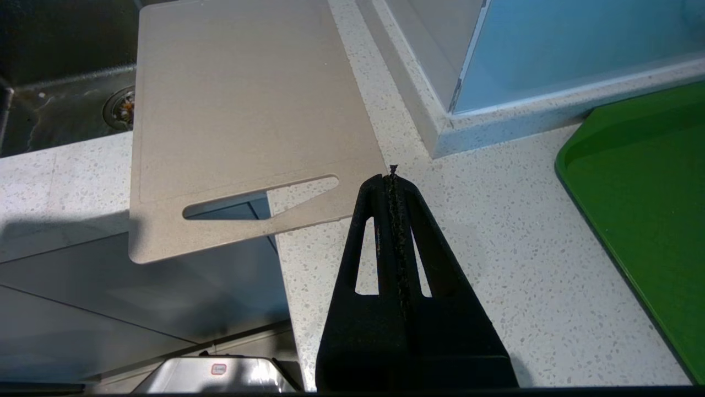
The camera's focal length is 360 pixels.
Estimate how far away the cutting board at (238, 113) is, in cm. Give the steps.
Real size: about 24.8 cm
Opposite edges: (133, 137), (357, 86)
Apparent size = sqrt((357 - 133)^2 + (137 - 86)^2) = 230 px
Depth = focal length * real size / apparent size = 360 * 24.8 / 230 = 38.8 cm
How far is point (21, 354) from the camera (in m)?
0.658
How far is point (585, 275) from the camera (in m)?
0.302
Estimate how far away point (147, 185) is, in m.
0.349
